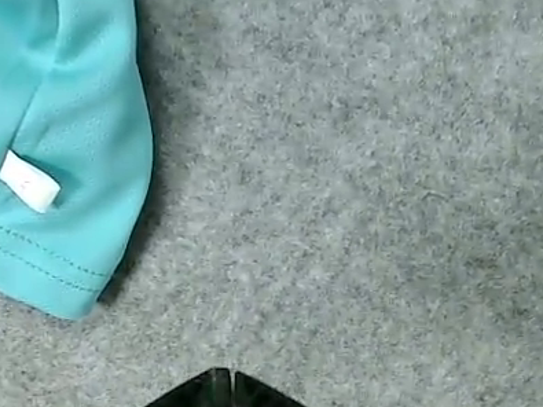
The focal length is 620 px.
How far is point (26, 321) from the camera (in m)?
0.223
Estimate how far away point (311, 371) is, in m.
0.227
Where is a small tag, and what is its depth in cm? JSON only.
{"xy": [28, 182], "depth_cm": 17.8}
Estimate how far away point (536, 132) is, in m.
0.210
